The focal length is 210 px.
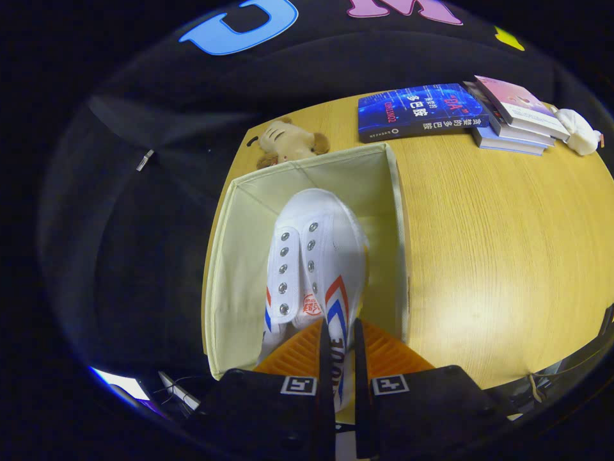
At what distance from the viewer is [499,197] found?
230mm

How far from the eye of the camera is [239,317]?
222 mm

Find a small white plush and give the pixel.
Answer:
(579,131)

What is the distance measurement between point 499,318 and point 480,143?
35.3cm

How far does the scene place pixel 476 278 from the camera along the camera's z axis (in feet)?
0.697

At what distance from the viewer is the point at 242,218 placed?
248mm

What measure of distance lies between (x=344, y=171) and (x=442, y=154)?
0.829ft

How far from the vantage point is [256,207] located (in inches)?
10.78

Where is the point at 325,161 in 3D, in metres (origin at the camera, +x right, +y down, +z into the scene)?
(0.016, -0.077, 0.193)

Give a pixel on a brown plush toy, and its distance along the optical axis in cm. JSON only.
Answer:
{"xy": [289, 143], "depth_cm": 40.7}

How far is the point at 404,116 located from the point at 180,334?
107.0 cm

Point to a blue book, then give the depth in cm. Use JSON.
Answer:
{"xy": [419, 110], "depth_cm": 30.4}

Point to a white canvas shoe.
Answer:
(313, 256)

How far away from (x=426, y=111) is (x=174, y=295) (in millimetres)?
1012

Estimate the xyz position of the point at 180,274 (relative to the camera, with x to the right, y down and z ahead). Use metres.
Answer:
(-0.520, 0.190, 0.723)

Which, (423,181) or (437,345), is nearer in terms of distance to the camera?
(437,345)

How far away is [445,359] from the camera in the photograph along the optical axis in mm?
185

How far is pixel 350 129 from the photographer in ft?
1.429

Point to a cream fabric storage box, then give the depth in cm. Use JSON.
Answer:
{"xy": [230, 282], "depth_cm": 22.2}

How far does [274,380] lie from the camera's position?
0.206 ft

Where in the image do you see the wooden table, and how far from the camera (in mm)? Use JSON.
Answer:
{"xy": [505, 256], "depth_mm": 197}

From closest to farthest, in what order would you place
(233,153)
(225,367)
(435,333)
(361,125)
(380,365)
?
1. (380,365)
2. (225,367)
3. (435,333)
4. (361,125)
5. (233,153)

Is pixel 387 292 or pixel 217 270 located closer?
pixel 217 270
